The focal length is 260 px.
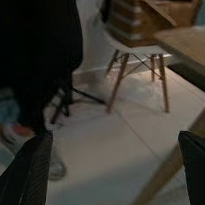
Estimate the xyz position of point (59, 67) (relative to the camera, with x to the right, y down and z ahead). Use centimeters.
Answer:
(-14.4, -11.5, 87.2)

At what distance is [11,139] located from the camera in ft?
3.095

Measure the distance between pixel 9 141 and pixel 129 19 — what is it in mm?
671

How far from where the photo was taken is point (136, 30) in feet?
3.559

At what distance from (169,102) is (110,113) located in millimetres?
338

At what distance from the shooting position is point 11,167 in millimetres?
86

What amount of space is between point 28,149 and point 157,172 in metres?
0.683

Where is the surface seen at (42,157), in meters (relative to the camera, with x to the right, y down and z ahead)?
(-0.021, 0.019, 0.091)

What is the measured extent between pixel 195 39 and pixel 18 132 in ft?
2.237

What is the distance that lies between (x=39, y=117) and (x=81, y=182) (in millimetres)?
294

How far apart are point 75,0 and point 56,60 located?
0.212 m

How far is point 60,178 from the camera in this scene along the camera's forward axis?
99.2cm

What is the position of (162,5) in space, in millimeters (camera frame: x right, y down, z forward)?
(241, -391, 1079)

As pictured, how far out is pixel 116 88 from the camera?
1.289m

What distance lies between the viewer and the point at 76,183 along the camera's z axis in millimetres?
987

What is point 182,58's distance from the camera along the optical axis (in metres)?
0.491

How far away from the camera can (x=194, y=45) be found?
50.4 centimetres

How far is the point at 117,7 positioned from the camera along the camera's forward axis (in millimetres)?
1138
